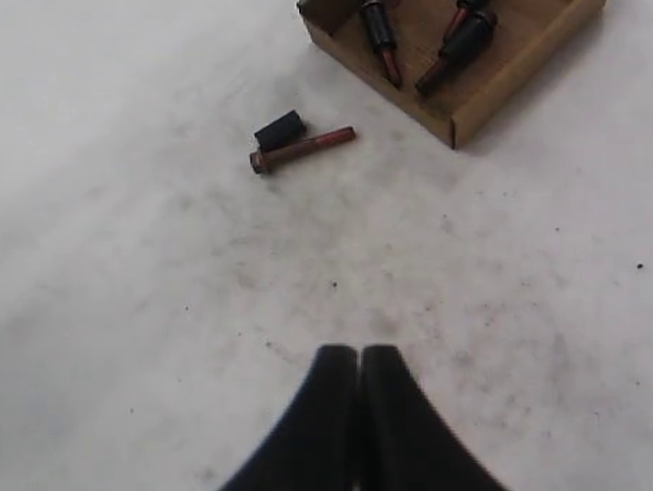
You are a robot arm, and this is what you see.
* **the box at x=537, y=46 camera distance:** 0.412 m
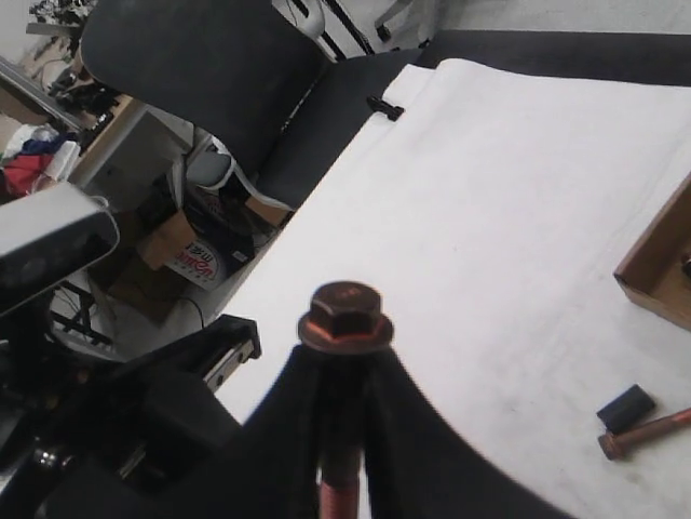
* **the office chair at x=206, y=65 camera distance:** 1.396 m
